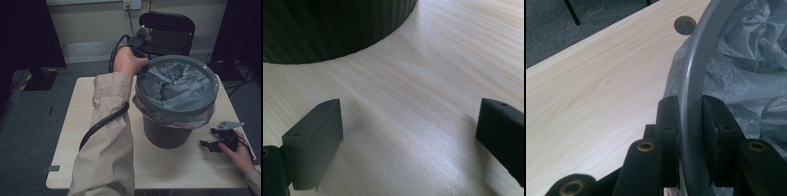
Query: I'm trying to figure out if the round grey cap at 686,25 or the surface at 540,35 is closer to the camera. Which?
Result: round grey cap at 686,25
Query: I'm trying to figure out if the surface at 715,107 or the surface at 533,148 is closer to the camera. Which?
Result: surface at 715,107
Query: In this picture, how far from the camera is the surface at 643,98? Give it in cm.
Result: 41
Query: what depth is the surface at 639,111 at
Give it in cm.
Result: 40
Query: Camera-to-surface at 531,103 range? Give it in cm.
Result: 41
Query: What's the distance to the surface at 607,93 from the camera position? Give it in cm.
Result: 41
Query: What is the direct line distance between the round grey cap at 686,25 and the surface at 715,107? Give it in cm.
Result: 41
